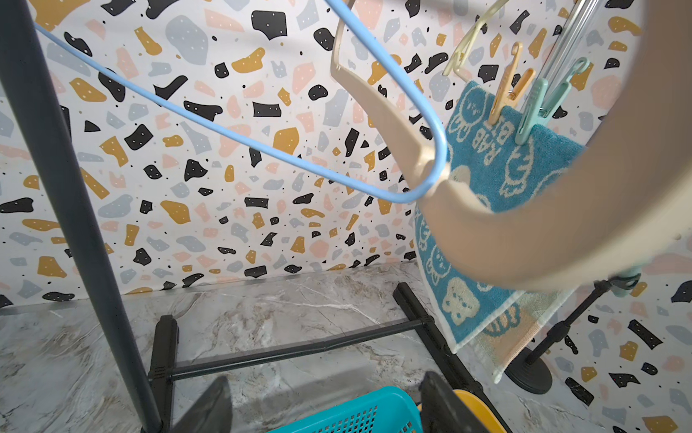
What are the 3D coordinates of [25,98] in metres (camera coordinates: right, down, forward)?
(-0.172, -0.059, 0.139)

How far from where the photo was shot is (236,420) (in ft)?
1.429

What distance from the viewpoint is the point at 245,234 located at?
0.607m

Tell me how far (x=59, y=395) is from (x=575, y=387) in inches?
39.61

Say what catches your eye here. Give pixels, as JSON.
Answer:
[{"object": "teal rabbit towel", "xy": [488, 173]}, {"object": "peach clothespin", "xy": [504, 91]}, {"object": "mint clothespin", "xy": [533, 107]}]

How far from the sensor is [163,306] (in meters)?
0.568

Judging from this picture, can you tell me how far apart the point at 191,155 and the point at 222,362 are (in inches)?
13.90

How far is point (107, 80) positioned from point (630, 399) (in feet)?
3.449

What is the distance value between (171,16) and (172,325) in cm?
47.9

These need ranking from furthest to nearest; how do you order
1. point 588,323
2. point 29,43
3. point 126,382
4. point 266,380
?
point 588,323 → point 266,380 → point 126,382 → point 29,43

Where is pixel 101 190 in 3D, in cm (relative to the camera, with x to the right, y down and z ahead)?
(-40.9, -4.1, 43.7)

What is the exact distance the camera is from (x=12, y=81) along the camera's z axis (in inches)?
5.26

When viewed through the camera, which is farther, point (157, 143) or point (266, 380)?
point (266, 380)

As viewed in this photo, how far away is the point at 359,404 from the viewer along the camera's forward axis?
0.403 metres

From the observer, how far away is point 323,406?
0.489 m

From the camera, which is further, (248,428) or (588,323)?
(588,323)

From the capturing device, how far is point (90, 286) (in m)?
0.213

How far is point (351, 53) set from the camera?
0.507 meters
